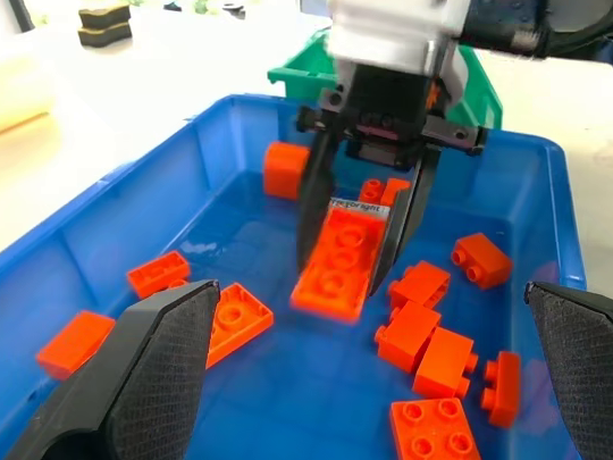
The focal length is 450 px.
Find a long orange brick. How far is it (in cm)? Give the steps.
Pixel: (338, 261)
Edge pixels: (315, 249), (372, 266)
Size in the image = sqrt((372 - 315)^2 + (266 - 249)^2) = 59 px
Real size ≈ 2.9 cm
Depth = focal length * real size / size in the image = 450 * 2.9 / 59 = 22.1 cm
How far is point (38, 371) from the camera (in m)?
0.203
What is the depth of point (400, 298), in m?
0.233
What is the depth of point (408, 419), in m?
0.181
